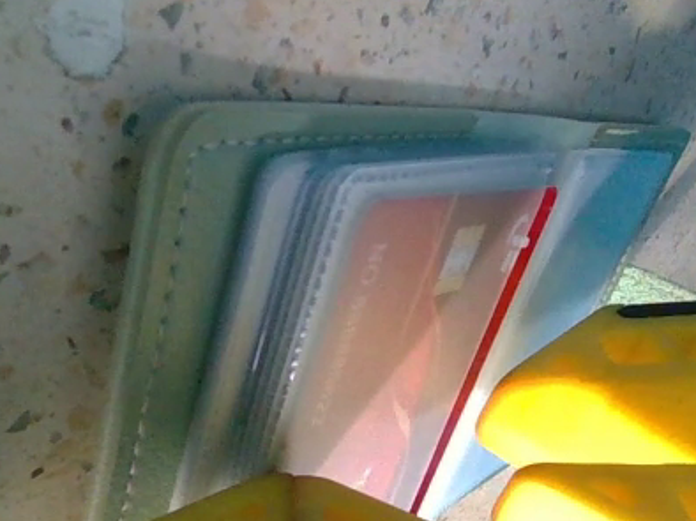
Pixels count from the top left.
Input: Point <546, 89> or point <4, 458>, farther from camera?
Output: point <546, 89>
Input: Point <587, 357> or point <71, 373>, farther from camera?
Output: point <587, 357>
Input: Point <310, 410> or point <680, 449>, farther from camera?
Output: point <680, 449>
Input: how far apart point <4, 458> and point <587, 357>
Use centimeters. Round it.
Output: 11 centimetres
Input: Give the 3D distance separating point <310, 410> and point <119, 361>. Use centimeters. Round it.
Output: 3 centimetres
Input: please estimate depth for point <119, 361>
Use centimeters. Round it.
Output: 7 centimetres
